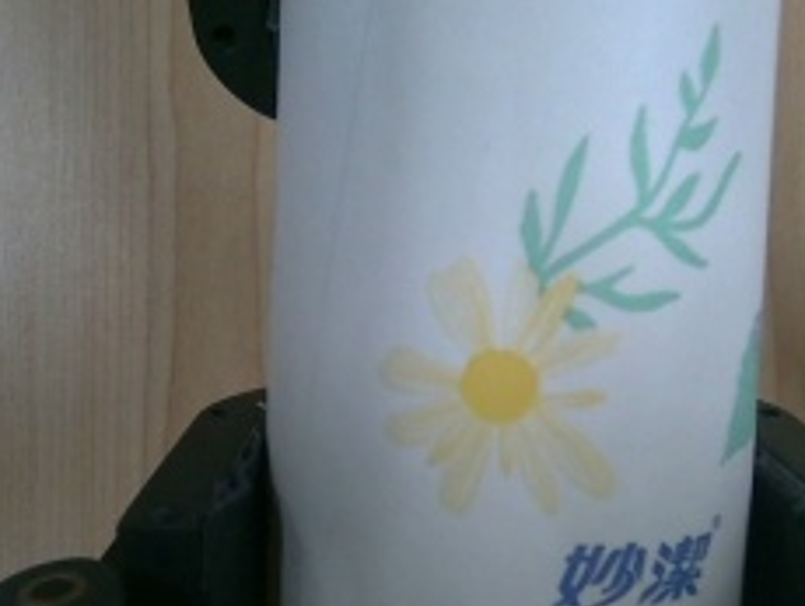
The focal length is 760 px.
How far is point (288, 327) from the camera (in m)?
0.073
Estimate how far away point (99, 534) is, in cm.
16.2
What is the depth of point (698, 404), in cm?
6.8
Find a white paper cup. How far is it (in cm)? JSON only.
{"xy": [526, 117], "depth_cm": 6.0}
